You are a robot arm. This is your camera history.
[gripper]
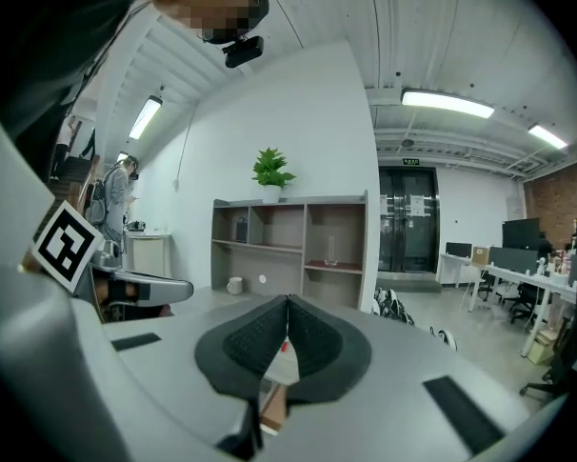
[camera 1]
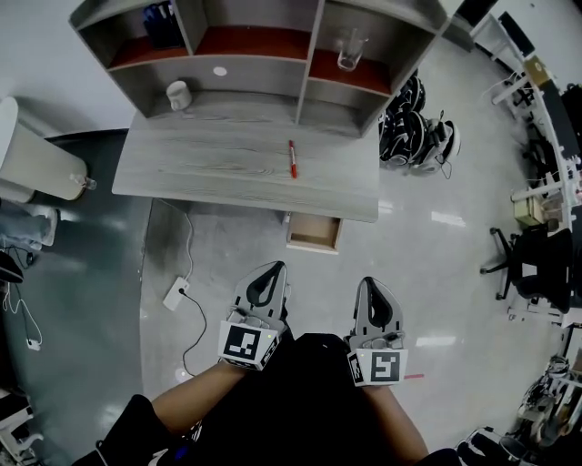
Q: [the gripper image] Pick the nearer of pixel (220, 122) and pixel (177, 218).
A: pixel (220, 122)
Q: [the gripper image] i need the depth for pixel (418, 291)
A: 2.15 m
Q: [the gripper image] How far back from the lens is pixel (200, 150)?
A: 1.22 m
